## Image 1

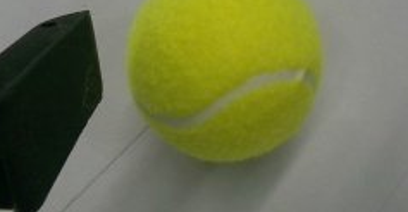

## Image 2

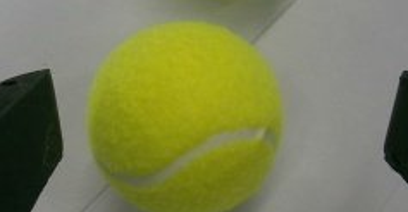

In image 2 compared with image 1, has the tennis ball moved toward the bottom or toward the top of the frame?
toward the bottom

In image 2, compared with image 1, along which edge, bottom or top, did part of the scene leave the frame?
bottom

